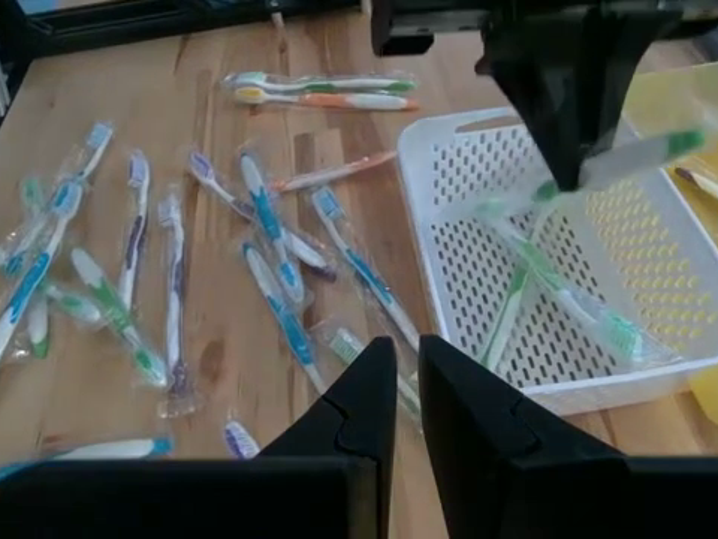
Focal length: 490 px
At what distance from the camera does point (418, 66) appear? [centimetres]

49.9

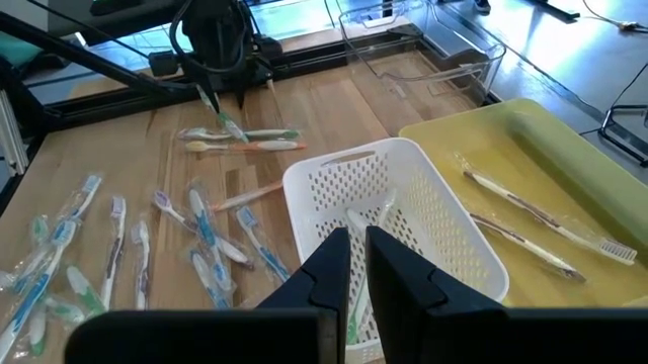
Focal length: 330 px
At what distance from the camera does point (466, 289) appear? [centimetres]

6.4

